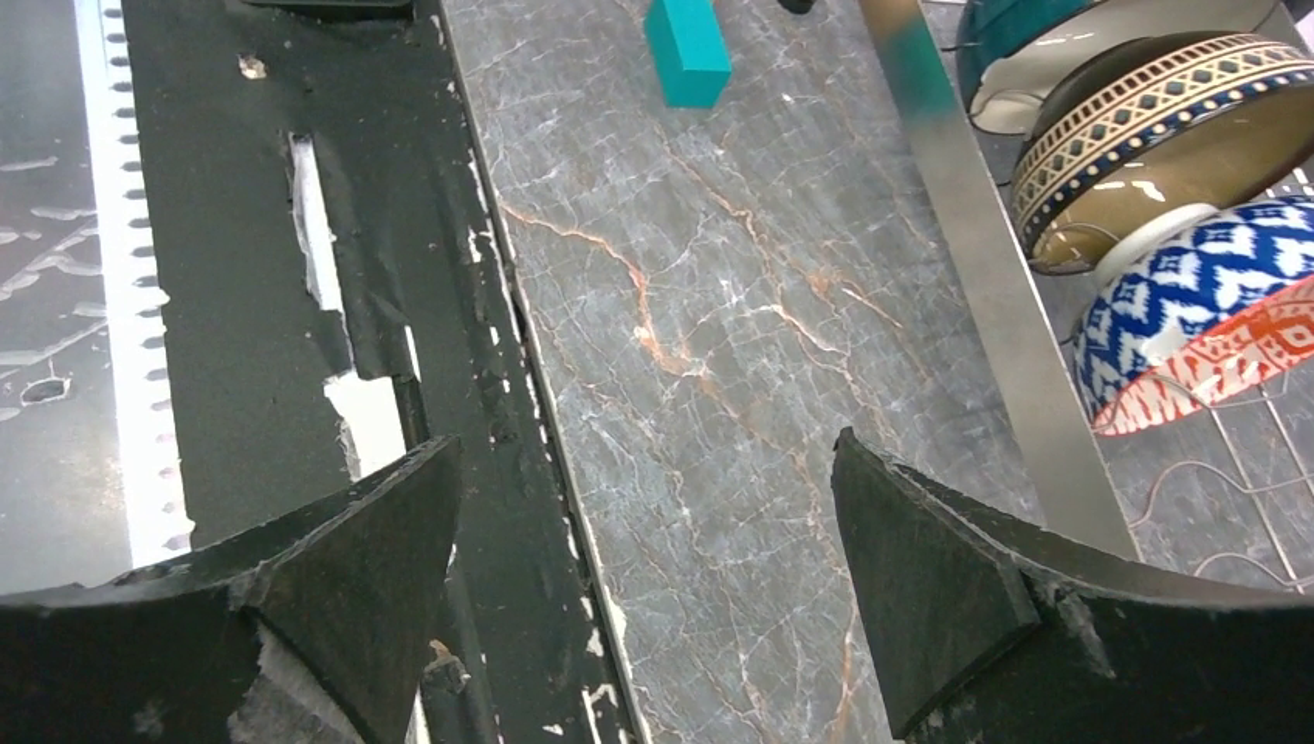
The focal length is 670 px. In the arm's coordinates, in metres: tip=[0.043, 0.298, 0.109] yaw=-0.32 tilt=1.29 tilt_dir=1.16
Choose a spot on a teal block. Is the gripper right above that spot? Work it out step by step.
Teal block: at (687, 53)
Spot straight below the gripper: (566, 522)
Gap right in the picture ~ 0.039 m
Gap up in the picture ~ 0.204 m
Picture right, in the arm's axes = (cos(yaw), sin(yaw)) = (cos(-0.32), sin(-0.32)) = (0.949, -0.315)
Picture up, in the arm's axes = (-sin(yaw), cos(yaw)) = (0.315, 0.949)
Move = gap right * picture right + gap up * picture up = 0.039 * (0.949, -0.315) + 0.204 * (0.315, 0.949) = (0.101, 0.181) m
Goal = tip + move = (0.043, 0.298) + (0.101, 0.181) = (0.144, 0.479) m
Distance to move = sqrt(0.101**2 + 0.181**2) = 0.207 m
Lined up (within 0.02 m)? 0.207 >= 0.02, so no
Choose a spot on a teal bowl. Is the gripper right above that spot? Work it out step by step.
Teal bowl: at (1028, 39)
Spot straight below the gripper: (566, 522)
Gap right in the picture ~ 0.155 m
Gap up in the picture ~ 0.178 m
Picture right, in the arm's axes = (cos(yaw), sin(yaw)) = (cos(-0.32), sin(-0.32)) = (0.949, -0.315)
Picture up, in the arm's axes = (-sin(yaw), cos(yaw)) = (0.315, 0.949)
Move = gap right * picture right + gap up * picture up = 0.155 * (0.949, -0.315) + 0.178 * (0.315, 0.949) = (0.203, 0.120) m
Goal = tip + move = (0.043, 0.298) + (0.203, 0.120) = (0.246, 0.418) m
Distance to move = sqrt(0.203**2 + 0.120**2) = 0.236 m
Lined up (within 0.02 m)? 0.236 >= 0.02, so no
